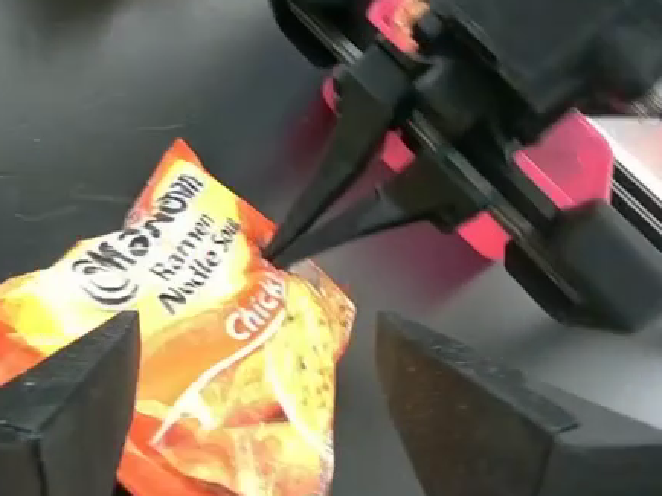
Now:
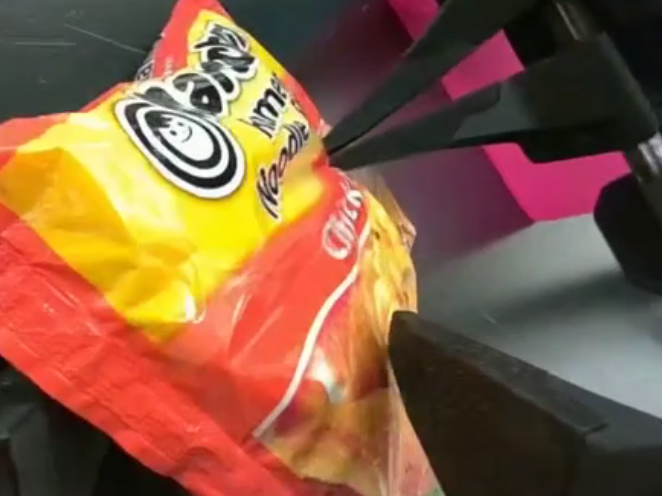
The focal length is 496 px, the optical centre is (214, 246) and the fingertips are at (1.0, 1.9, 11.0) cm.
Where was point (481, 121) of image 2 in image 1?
[371, 217]
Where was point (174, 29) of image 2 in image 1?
[152, 183]
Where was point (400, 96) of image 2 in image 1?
[312, 207]
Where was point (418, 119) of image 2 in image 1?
[330, 221]
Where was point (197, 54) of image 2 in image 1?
[154, 206]
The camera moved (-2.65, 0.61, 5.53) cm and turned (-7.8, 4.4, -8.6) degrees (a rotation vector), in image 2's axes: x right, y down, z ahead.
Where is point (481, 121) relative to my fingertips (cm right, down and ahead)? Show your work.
Match in image 1: (371, 217)
Lens distortion: small
With the camera's turn undone = (371, 217) rotated by (7.8, -4.4, 8.6) degrees = (340, 171)
Shift in x = 340 - 481 = -141 px
Pixels from centre = 340 - 214 = 126 px
Depth = (focal length * move right - pixels from centre * move ahead) / shift = (496 * (-2.65) - 126 * 5.53) / (-141) = (-1314.4 - 696.78) / (-141) = -2011.18 / (-141) = 14.3 cm
Right of the camera = (x - centre x) * depth / focal length = (481 - 214) * 14.3 / 496 = 7.7 cm
Down from the camera = (y - centre y) * depth / focal length = (121 - 246) * 14.3 / 496 = -3.6 cm
Offset = (right, down, depth) - fingertips = (7.7, -3.6, 14.3) - (1.0, 1.9, 11.0) = (6.7, -5.5, 3.3) cm
Between the fingers? no
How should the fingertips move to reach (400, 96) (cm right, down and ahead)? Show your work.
Match in image 1: (312, 207)
Lens distortion: small
With the camera's turn undone = (312, 207) rotated by (7.8, -4.4, 8.6) degrees = (284, 152)
Shift in x = 284 - 400 = -116 px
Pixels from centre = 284 - 214 = 70 px
Depth = (focal length * move right - pixels from centre * move ahead) / shift = (496 * (-2.65) - 70 * 5.53) / (-116) = (-1314.4 - 387.1) / (-116) = -1701.5 / (-116) = 14.7 cm
Right of the camera = (x - centre x) * depth / focal length = (400 - 214) * 14.7 / 496 = 5.5 cm
Down from the camera = (y - centre y) * depth / focal length = (96 - 246) * 14.7 / 496 = -4.4 cm
Offset = (right, down, depth) - fingertips = (5.5, -4.4, 14.7) - (1.0, 1.9, 11.0) = (4.5, -6.3, 3.7) cm
Between the fingers? no
